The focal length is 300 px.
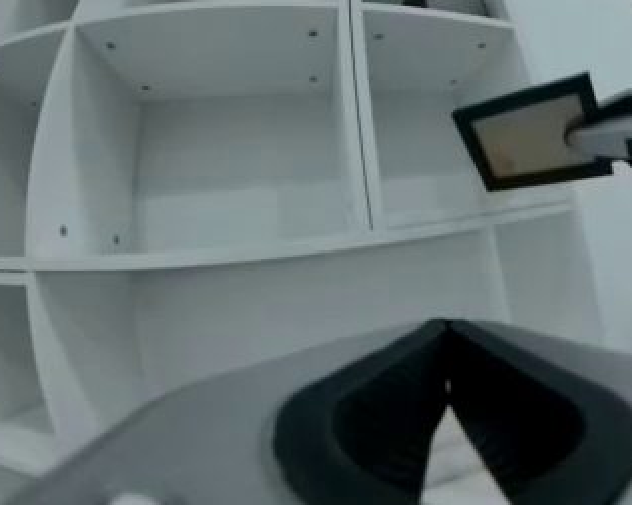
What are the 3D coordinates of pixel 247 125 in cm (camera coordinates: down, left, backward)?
(-25.1, 15.1, -61.4)

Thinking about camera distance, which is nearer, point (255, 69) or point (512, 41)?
point (512, 41)

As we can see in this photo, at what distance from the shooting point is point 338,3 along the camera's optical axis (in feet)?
1.148

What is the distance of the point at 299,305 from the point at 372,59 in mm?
482

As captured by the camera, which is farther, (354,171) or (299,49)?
(299,49)

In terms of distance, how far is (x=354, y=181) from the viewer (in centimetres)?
35.0

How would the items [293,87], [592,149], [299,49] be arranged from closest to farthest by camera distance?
[592,149], [299,49], [293,87]

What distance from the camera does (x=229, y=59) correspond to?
487 mm

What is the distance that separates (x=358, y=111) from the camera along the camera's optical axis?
352 millimetres

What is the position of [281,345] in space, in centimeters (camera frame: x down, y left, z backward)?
(17.4, 6.7, -60.7)

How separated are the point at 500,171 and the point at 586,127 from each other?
113 mm

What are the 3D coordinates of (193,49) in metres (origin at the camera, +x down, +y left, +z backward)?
(-0.314, 0.227, -0.450)

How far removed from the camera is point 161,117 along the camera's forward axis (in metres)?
0.608

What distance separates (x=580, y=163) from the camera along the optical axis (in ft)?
0.682

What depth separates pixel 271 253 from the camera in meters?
0.347

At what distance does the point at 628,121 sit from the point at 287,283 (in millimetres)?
579

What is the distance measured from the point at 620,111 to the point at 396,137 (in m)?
0.465

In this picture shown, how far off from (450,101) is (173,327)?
75.7 centimetres

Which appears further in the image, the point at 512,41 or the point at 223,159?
the point at 223,159

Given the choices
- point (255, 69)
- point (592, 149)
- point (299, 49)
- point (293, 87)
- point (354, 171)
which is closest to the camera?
point (592, 149)

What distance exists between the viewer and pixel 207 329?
0.609 meters

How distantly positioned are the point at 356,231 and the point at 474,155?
0.533ft

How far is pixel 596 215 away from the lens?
0.604 meters
